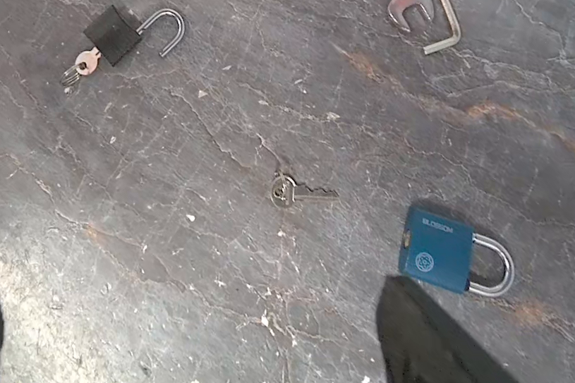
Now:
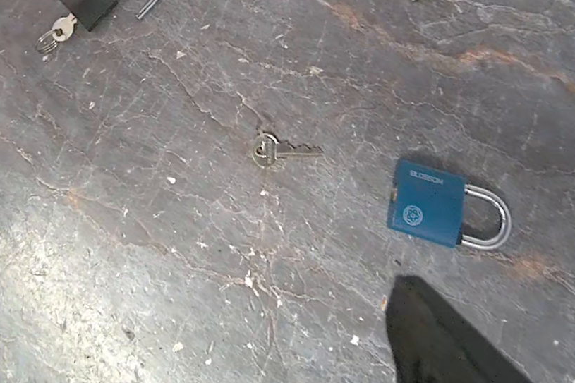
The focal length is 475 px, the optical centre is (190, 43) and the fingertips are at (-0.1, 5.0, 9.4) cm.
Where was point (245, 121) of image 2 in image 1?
[264, 162]
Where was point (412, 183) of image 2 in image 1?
[424, 230]
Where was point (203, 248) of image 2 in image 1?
[221, 286]
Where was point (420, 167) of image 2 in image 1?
[431, 215]
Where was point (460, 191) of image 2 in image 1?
[468, 240]
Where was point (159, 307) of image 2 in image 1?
[176, 345]
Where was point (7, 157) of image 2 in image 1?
[26, 188]
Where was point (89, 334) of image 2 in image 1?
[106, 370]
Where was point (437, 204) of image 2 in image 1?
[447, 252]
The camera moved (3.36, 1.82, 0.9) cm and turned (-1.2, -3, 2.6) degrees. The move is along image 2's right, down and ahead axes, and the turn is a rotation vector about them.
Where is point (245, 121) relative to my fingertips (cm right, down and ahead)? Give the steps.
In image 1: (264, 162)
Lens distortion: small
Corrected for the turn = (264, 162) rotated by (1.2, 3, -2.6) degrees = (294, 149)
Shift in x = 294 − 245 = 49 px
Pixels from centre = 294 − 190 = 104 px
Depth = (focal length × move right − pixels from centre × move ahead) ÷ shift = (475 × 3.36 − 104 × 0.9) ÷ 49 = (1596 − 93.6) ÷ 49 = 1502.4 ÷ 49 = 30.7 cm
Right of the camera ≈ 3.6 cm
Down from the camera ≈ 4.7 cm
Offset = (right, down, depth) − fingertips = (3.6, 4.7, 30.7) − (-0.1, 5.0, 9.4) = (3.7, -0.3, 21.3) cm
Between the fingers? no
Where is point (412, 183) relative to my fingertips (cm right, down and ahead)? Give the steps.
In image 1: (424, 230)
Lens distortion: small
Corrected for the turn = (424, 230) rotated by (1.2, 3, -2.6) degrees = (462, 212)
Shift in x = 462 − 412 = 50 px
Pixels from centre = 462 − 190 = 272 px
Depth = (focal length × move right − pixels from centre × move ahead) ÷ shift = (475 × 3.36 − 272 × 0.9) ÷ 50 = (1596 − 244.8) ÷ 50 = 1351.2 ÷ 50 = 27.0 cm
Right of the camera ≈ 12.6 cm
Down from the camera ≈ 7.4 cm
Offset = (right, down, depth) − fingertips = (12.6, 7.4, 27.0) − (-0.1, 5.0, 9.4) = (12.7, 2.4, 17.6) cm
Between the fingers? no
